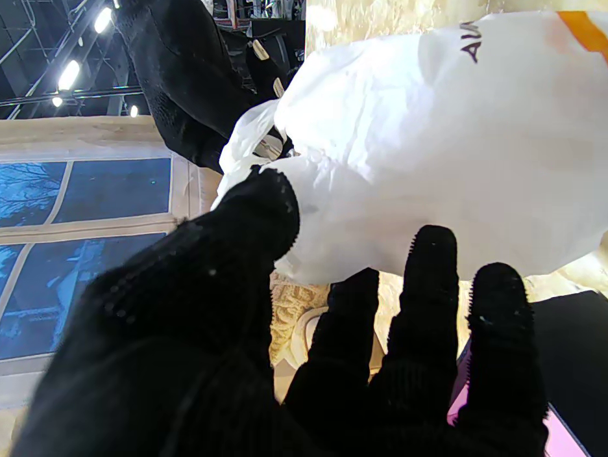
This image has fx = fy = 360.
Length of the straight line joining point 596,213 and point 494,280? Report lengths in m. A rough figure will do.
0.06 m
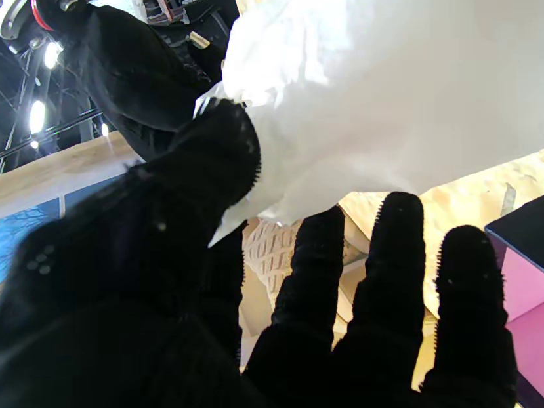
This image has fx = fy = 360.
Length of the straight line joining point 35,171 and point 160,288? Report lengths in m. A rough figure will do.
1.18 m
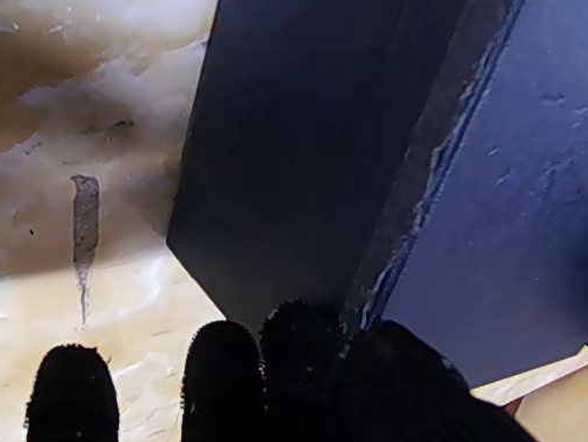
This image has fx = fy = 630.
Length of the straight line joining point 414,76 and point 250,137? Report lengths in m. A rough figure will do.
0.06 m
